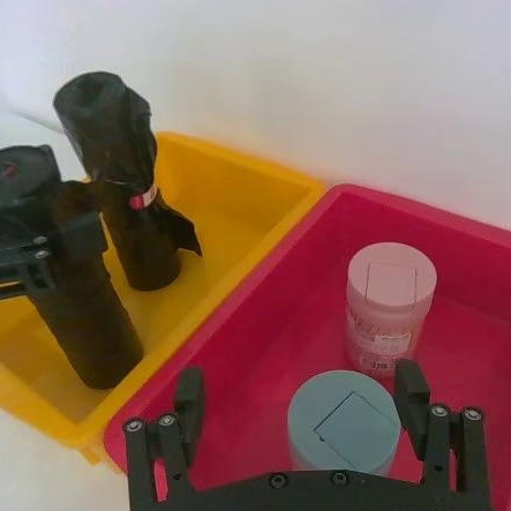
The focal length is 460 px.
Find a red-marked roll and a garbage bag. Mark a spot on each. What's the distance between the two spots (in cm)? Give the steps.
Red-marked roll: at (128, 174), depth ~ 28.7 cm
Garbage bag: at (83, 317), depth ~ 25.3 cm
Gap in the image plane ~ 8.9 cm
Depth gap = 28.7 - 25.3 = 3.4 cm
Distance = sqrt(gap in the image plane**2 + depth gap**2) = sqrt(8.9**2 + 3.4**2) = 9.5 cm
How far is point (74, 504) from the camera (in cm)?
26.4
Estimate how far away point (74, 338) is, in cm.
26.3
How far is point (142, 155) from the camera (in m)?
0.284
